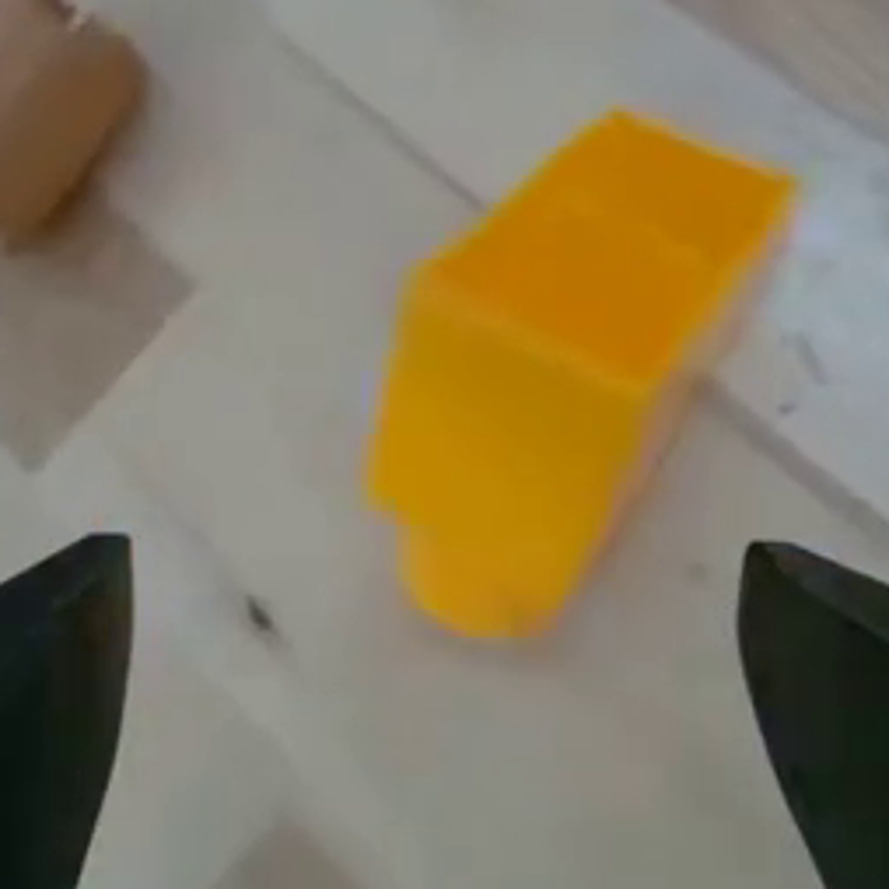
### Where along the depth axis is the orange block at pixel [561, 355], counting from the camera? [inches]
Maybe 5.4 inches.

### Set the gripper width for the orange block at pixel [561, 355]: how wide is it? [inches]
Best guess: 1.4 inches.

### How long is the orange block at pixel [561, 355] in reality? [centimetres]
About 7.9 centimetres.

